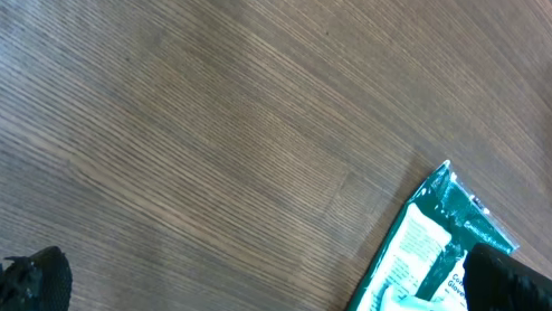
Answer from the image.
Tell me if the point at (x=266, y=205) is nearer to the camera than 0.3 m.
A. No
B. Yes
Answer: B
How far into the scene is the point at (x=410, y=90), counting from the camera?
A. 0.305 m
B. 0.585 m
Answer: A
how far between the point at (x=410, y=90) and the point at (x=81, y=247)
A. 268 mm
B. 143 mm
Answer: A
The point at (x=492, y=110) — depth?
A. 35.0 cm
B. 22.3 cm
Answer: A
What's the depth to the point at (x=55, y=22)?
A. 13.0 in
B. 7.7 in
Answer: B
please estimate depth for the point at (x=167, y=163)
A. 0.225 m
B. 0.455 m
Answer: A
